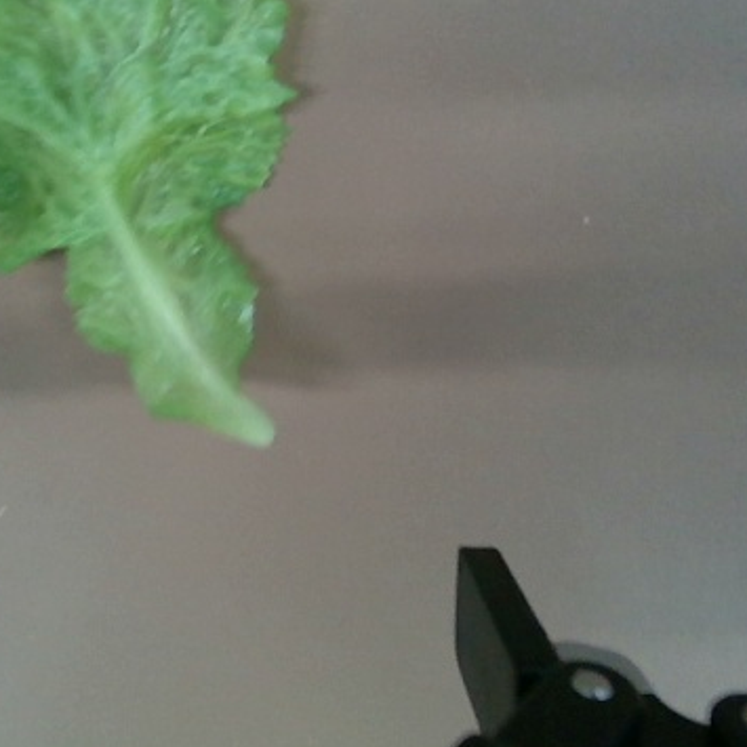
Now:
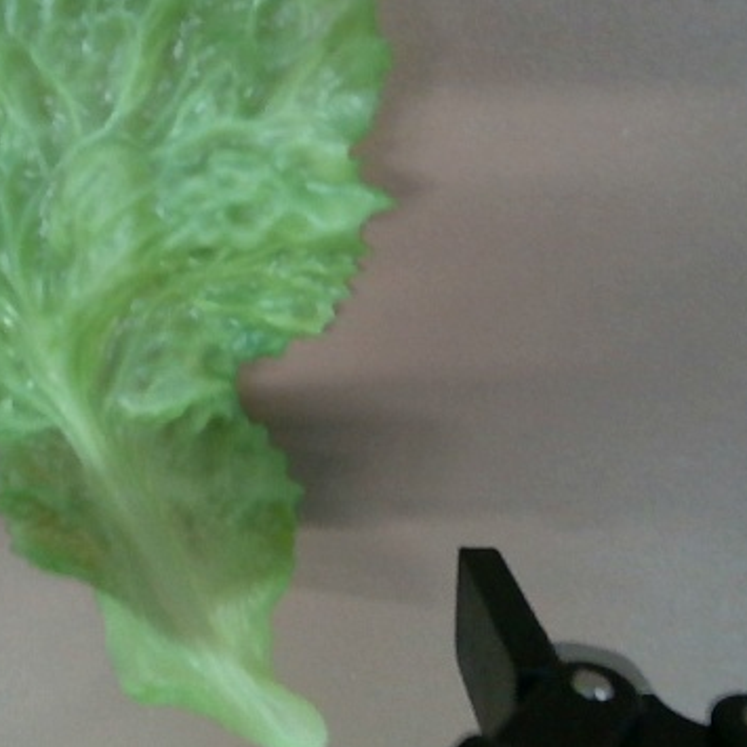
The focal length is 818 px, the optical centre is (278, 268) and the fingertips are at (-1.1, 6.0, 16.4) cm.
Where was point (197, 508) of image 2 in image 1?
[189, 292]
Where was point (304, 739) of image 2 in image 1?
[259, 428]
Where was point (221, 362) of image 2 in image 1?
[204, 205]
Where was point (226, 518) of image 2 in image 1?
[207, 301]
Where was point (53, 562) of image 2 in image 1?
[102, 333]
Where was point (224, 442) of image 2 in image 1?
[205, 257]
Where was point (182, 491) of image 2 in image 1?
[180, 283]
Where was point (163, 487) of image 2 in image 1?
[168, 276]
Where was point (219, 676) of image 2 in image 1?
[206, 383]
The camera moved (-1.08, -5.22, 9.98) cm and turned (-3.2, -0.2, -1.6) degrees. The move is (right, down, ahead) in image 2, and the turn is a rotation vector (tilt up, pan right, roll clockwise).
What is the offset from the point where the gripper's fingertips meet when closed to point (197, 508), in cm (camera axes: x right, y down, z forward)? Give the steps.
In image 1: (189, 292)
Lens distortion: small
Corrected for the turn = (189, 292) rotated by (3.2, 0.2, 1.6) degrees = (192, 244)
Disparity in y = 244 - 508 = -264 px
Pixels from centre = 244 - 268 = -24 px
Depth = (focal length * move down - pixels from centre * move ahead) / disparity = (818 * (-5.22) - (-24) * 9.98) / (-264) = (-4269.96 - (-239.52)) / (-264) = -4030.44 / (-264) = 15.3 cm
Right of the camera = (x - centre x) * depth / focal length = (197 - 278) * 15.3 / 818 = -1.5 cm
Down from the camera = (y - centre y) * depth / focal length = (508 - 268) * 15.3 / 818 = 4.5 cm
From the fingertips = (right, down, depth) - fingertips = (-1.5, 4.5, 15.3) - (-1.1, 6.0, 16.4) = (-0.4, -1.5, -1.1) cm
If I closed now, would that point be between the fingertips? maybe
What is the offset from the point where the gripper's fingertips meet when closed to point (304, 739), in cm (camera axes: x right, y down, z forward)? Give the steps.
In image 1: (259, 428)
Lens distortion: small
Corrected for the turn = (259, 428) rotated by (3.2, 0.2, 1.6) degrees = (258, 380)
Disparity in y = 380 - 739 = -359 px
Pixels from centre = 380 - 268 = 112 px
Depth = (focal length * move down - pixels from centre * move ahead) / disparity = (818 * (-5.22) - 112 * 9.98) / (-359) = (-4269.96 - 1117.76) / (-359) = -5387.72 / (-359) = 15.0 cm
Right of the camera = (x - centre x) * depth / focal length = (304 - 278) * 15.0 / 818 = 0.5 cm
Down from the camera = (y - centre y) * depth / focal length = (739 - 268) * 15.0 / 818 = 8.6 cm
From the fingertips = (right, down, depth) - fingertips = (0.5, 8.6, 15.0) - (-1.1, 6.0, 16.4) = (1.6, 2.6, -1.4) cm
If I closed now, would that point be between the fingertips? no
